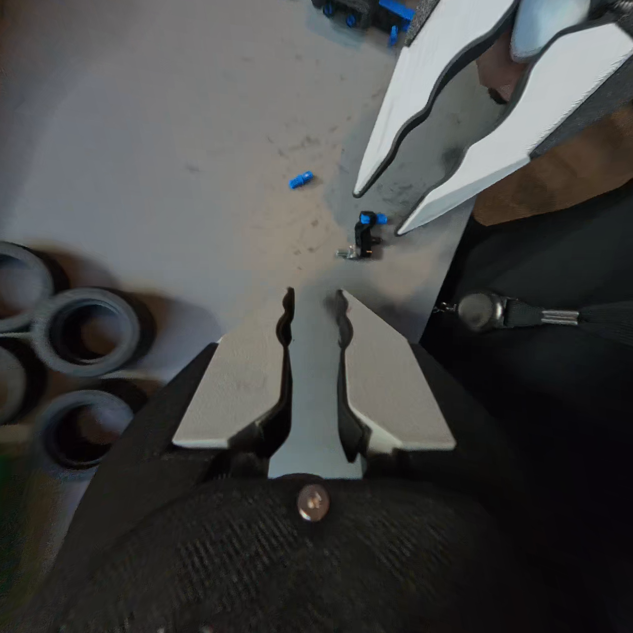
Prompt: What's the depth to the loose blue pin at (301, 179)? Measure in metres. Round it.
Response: roughly 0.17 m

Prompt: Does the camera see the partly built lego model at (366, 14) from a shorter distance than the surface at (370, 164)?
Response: no

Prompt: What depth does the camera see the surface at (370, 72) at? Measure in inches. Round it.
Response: roughly 7 in

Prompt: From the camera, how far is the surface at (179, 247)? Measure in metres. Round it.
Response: roughly 0.15 m

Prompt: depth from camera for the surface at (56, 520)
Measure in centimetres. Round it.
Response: roughly 14 cm

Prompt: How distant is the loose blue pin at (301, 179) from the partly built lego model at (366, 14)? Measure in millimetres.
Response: roughly 111 mm

